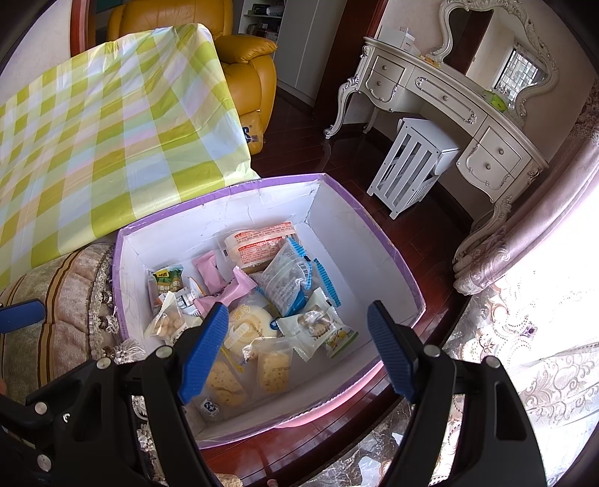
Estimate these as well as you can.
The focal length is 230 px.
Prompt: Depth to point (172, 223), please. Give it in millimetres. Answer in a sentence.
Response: The estimated depth of point (172, 223) from the camera is 257 millimetres.

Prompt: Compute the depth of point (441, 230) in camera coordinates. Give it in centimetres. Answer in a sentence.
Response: The distance from the camera to point (441, 230) is 125.3 centimetres.

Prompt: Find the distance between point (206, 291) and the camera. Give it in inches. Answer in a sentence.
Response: Relative to the camera, point (206, 291) sits at a depth of 12.0 inches.

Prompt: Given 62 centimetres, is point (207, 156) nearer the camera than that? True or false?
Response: True

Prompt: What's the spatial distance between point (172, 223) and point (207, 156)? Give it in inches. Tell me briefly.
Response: Straight-line distance, point (172, 223) to point (207, 156): 3.8 inches.

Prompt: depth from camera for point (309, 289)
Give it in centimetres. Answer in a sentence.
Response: Seen from the camera, point (309, 289) lies at a depth of 29.7 centimetres.

